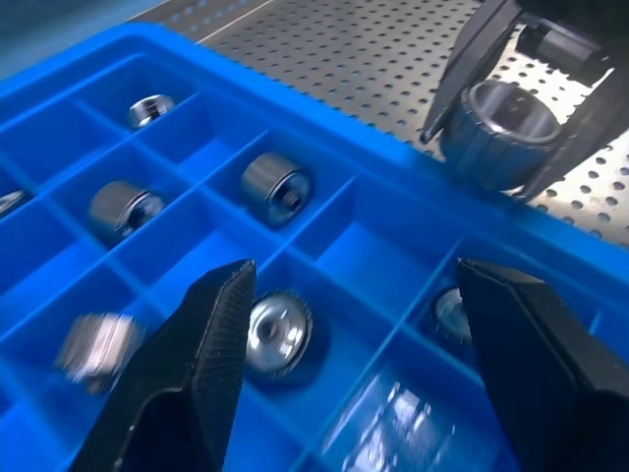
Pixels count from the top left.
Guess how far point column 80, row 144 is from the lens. 228 millimetres
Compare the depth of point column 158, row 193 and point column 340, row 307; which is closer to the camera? Point column 340, row 307
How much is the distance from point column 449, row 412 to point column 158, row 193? 170 millimetres
